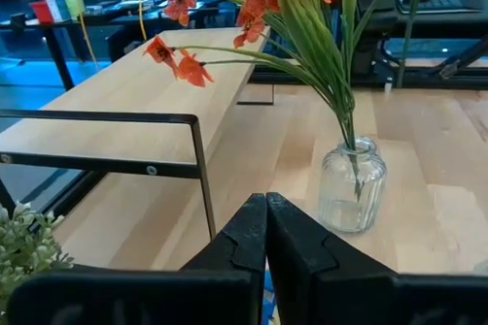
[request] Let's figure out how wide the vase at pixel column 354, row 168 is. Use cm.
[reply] It's about 6.0 centimeters across.
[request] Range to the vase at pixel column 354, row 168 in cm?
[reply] It's 30.3 centimeters away.
